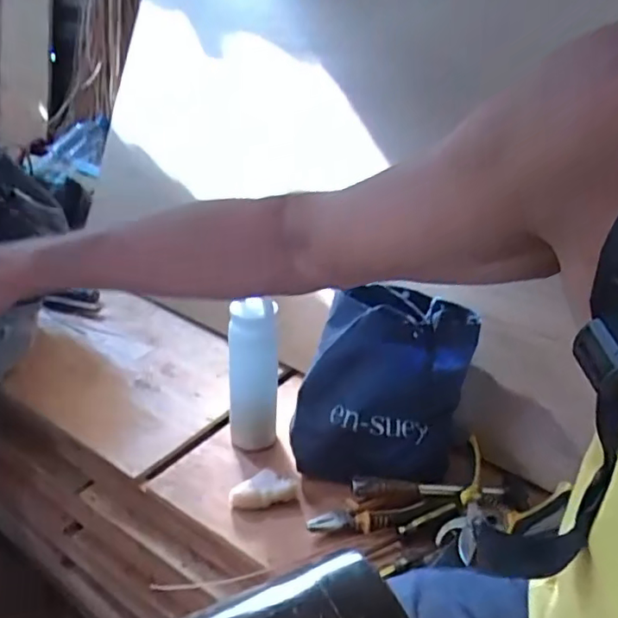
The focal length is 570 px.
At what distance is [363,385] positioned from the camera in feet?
2.324

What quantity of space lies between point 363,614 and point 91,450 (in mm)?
524

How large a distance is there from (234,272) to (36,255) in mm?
148

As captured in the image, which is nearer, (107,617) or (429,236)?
(429,236)

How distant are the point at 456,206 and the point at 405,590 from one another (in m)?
0.358

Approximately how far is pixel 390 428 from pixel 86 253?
444 mm

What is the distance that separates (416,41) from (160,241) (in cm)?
58.4

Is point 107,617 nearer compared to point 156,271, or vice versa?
point 156,271

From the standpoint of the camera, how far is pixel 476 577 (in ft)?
1.717

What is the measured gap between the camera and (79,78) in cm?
141.3

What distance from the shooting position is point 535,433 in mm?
784

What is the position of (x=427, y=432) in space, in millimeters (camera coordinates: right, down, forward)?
(153, 160, 741)

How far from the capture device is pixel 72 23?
1615 millimetres

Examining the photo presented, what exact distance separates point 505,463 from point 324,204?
0.533m

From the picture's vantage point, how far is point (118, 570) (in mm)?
778

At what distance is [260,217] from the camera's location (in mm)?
445

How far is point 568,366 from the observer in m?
0.765

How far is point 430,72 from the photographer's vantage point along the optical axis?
859mm

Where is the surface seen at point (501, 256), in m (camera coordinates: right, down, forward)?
(0.109, -0.030, 0.326)

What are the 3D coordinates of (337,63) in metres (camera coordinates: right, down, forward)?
(0.045, -0.397, 0.929)

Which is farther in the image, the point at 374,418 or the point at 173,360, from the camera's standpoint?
the point at 173,360

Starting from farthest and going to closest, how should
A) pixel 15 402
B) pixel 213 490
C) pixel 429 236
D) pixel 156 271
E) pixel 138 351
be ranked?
pixel 138 351 > pixel 15 402 > pixel 213 490 > pixel 156 271 > pixel 429 236

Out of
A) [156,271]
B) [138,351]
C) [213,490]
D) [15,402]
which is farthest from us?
[138,351]
